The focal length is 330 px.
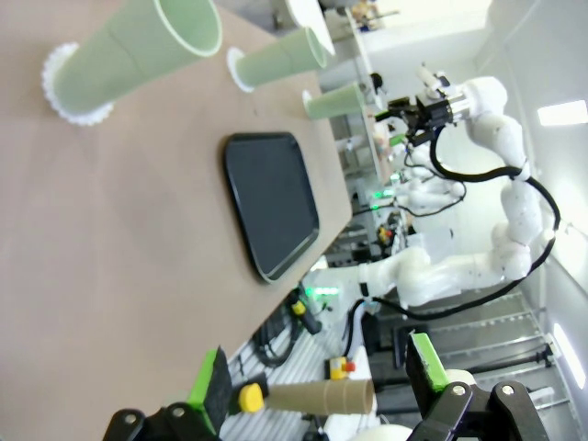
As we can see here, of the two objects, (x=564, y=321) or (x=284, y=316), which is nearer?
(x=284, y=316)

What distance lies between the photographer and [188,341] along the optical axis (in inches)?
14.72

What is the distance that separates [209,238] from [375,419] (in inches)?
52.23

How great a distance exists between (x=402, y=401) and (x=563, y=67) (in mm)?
3754

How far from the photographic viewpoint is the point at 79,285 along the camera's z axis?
0.848ft

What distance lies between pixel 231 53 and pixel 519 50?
386.9cm

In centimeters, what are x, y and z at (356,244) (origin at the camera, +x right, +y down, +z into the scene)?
(52.5, 15.6, 275.8)

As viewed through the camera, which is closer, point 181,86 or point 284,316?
point 181,86

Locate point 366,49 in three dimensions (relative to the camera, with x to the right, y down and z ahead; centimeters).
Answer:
(84.8, -207.7, 349.8)

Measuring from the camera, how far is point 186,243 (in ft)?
1.328

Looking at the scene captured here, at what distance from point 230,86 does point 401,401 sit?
3459 millimetres

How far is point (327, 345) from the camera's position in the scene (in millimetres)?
1144

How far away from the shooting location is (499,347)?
345.5 cm

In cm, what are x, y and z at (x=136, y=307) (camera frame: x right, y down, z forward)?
(-16.4, 8.5, 31.6)

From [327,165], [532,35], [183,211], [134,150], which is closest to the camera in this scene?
[134,150]

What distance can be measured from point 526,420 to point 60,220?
340mm

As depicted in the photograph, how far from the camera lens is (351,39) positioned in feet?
10.993

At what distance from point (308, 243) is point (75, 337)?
0.557 meters

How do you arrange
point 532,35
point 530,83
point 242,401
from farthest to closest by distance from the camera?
1. point 530,83
2. point 532,35
3. point 242,401

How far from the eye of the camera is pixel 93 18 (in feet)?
0.952

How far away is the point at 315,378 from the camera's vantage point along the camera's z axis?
1010mm

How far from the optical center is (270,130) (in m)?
0.691

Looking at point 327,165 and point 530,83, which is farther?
point 530,83
